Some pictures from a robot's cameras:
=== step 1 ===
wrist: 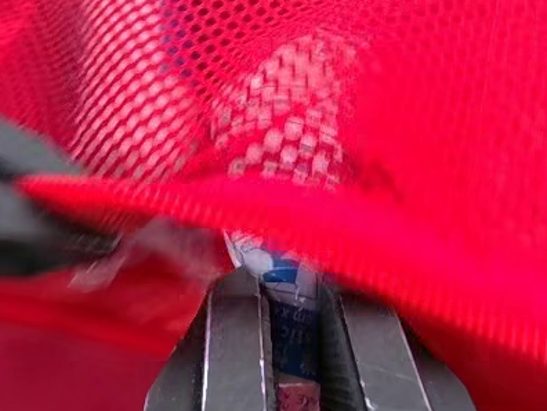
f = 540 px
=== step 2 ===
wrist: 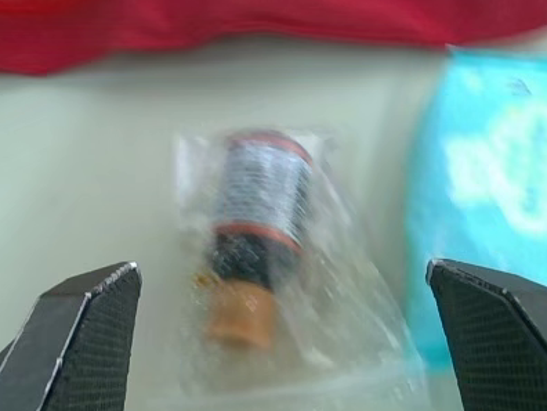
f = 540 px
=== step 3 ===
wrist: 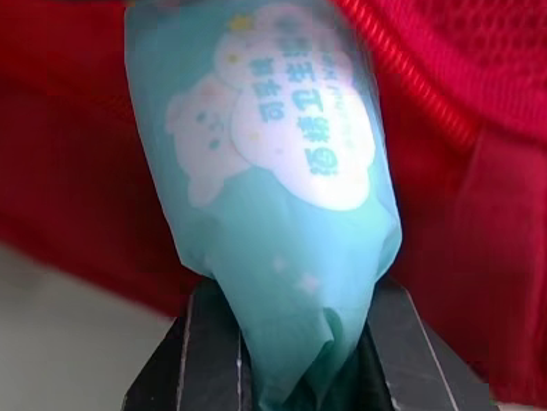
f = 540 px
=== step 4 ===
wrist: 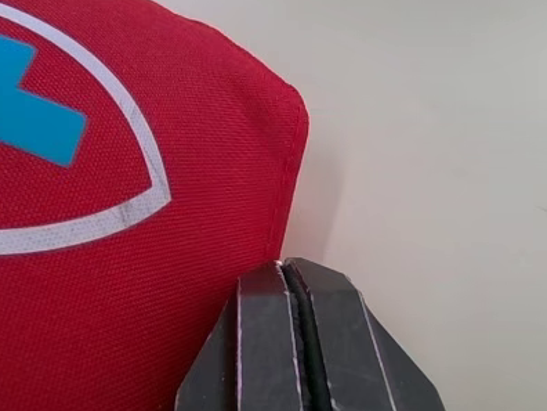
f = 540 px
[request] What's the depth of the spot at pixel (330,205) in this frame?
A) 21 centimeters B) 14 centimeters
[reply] B) 14 centimeters
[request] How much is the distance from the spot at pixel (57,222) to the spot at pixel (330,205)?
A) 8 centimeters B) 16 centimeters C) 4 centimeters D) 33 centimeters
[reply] A) 8 centimeters
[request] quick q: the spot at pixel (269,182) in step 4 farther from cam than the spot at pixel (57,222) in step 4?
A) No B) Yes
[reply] B) Yes
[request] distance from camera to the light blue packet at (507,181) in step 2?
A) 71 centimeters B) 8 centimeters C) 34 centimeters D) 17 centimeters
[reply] D) 17 centimeters
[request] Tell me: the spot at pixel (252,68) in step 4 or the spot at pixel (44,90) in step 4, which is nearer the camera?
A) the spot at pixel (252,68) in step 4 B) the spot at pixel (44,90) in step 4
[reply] B) the spot at pixel (44,90) in step 4
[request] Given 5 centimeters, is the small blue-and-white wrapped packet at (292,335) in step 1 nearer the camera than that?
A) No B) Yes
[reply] A) No
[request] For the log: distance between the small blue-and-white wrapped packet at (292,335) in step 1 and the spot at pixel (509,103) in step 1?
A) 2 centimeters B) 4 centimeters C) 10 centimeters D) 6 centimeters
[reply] D) 6 centimeters
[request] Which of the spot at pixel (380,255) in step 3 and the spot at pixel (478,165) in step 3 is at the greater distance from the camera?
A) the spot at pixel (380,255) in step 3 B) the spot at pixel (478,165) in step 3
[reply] B) the spot at pixel (478,165) in step 3
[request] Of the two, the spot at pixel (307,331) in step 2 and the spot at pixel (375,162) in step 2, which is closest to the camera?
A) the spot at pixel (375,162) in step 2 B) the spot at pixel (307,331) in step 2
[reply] B) the spot at pixel (307,331) in step 2
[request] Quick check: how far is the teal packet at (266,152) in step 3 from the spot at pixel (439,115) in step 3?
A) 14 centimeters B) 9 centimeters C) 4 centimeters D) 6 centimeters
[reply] C) 4 centimeters
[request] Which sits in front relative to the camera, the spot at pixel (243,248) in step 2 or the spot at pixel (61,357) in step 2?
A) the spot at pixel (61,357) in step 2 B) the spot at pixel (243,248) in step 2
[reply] A) the spot at pixel (61,357) in step 2
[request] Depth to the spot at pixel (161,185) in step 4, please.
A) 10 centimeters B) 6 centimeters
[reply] A) 10 centimeters
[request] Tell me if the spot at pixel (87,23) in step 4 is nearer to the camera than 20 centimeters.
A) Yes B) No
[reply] A) Yes
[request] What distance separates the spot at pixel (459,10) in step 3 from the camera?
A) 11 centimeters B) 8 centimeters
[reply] A) 11 centimeters
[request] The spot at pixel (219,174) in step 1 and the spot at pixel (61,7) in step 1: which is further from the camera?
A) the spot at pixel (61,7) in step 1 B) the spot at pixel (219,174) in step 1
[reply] A) the spot at pixel (61,7) in step 1
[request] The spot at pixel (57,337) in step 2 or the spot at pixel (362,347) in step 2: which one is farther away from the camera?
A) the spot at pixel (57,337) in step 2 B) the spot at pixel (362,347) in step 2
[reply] B) the spot at pixel (362,347) in step 2
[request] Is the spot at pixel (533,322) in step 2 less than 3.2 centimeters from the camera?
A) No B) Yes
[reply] A) No
